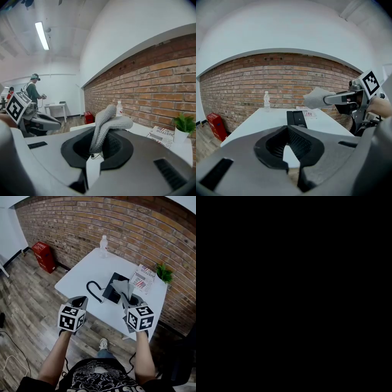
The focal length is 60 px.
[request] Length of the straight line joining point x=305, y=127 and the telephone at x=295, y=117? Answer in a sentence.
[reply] It's about 9 cm.
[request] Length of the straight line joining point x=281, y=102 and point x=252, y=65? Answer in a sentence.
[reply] It's about 63 cm.
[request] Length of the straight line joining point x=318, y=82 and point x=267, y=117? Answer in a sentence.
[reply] It's about 73 cm.
